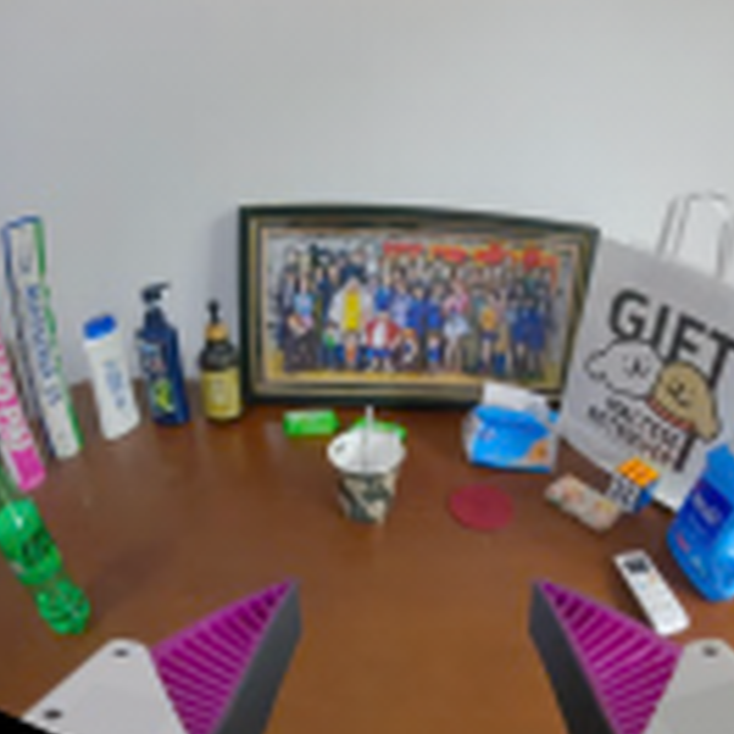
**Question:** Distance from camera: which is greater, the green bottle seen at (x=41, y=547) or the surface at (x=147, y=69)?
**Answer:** the surface at (x=147, y=69)

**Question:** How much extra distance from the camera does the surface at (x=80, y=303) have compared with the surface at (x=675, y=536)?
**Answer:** roughly 34.6 centimetres

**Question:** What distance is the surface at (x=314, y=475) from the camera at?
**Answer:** roughly 70.1 centimetres

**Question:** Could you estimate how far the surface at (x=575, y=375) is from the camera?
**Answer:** roughly 74.6 centimetres

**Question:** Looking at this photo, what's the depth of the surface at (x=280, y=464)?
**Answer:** roughly 72.6 centimetres

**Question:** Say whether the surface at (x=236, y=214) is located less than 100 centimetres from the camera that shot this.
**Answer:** yes

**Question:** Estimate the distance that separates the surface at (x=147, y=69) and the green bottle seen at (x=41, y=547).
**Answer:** roughly 78.7 centimetres

